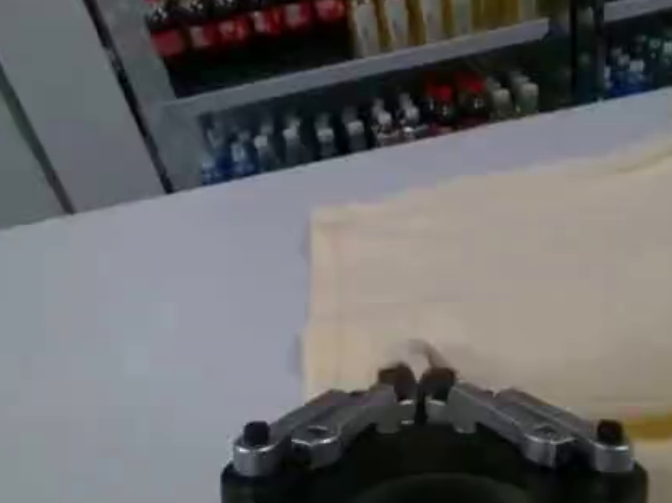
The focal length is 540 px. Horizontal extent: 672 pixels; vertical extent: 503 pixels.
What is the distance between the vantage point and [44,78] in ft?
5.86

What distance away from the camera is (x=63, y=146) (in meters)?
1.90

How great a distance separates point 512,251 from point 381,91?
118.0cm

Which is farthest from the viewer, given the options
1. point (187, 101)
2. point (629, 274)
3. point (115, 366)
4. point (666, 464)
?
point (187, 101)

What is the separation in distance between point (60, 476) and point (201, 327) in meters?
0.11

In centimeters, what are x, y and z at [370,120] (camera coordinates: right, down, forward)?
(8.6, -32.4, 131.5)

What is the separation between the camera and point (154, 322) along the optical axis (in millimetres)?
358

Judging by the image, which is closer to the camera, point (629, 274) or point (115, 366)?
point (629, 274)

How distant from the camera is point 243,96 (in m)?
1.21

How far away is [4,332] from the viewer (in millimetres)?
393

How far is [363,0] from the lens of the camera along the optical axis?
1144mm

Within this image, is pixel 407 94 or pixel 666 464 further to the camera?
pixel 407 94

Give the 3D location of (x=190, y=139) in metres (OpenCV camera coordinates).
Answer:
(-0.353, -0.274, 1.341)

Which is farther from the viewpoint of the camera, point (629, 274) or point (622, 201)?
point (622, 201)

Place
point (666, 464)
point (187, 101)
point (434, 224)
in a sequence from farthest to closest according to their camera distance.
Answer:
point (187, 101) → point (434, 224) → point (666, 464)

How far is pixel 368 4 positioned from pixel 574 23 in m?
0.44

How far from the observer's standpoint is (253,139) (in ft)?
4.40

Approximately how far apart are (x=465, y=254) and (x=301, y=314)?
0.366 ft

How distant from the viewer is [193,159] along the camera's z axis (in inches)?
52.71

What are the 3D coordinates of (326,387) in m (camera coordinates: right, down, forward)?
(-0.004, 0.068, 0.270)

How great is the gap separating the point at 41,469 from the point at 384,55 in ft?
3.56

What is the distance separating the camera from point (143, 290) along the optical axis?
39.9cm

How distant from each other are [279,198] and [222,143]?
97.4 centimetres
